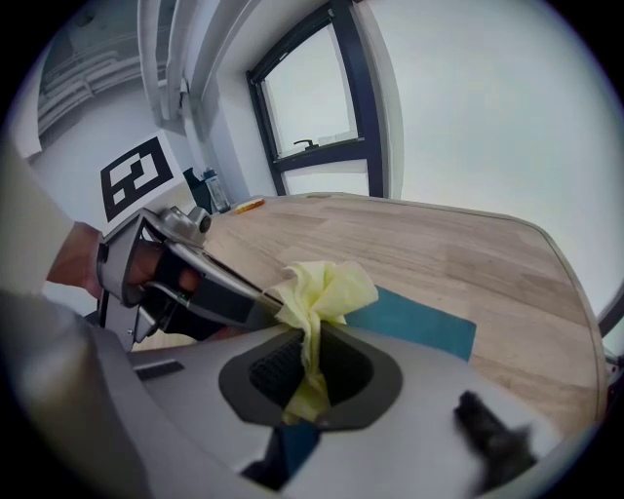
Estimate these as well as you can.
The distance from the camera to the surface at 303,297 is 4.1 inches.
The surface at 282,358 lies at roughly 2.7 inches from the camera.
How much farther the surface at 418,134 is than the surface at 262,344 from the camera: 15.6 inches.
